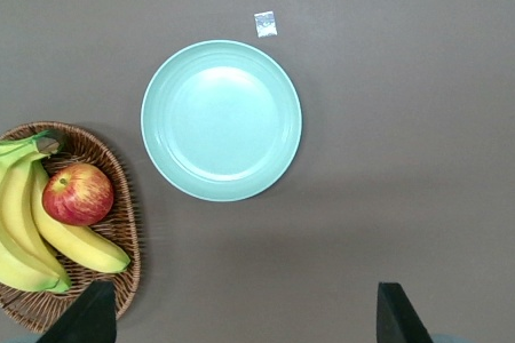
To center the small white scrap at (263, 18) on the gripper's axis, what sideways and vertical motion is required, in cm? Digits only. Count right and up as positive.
[-0.6, 15.9]
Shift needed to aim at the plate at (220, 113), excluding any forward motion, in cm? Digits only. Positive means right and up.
[-6.0, 4.0]
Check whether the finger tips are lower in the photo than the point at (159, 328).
no
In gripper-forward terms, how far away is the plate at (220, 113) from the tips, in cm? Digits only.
39.9
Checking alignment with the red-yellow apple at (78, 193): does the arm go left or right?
left
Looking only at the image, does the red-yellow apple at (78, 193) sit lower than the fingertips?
no
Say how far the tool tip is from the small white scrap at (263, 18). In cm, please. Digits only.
43.5
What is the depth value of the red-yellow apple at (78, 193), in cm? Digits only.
51.2
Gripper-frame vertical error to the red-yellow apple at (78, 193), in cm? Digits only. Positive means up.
-4.9
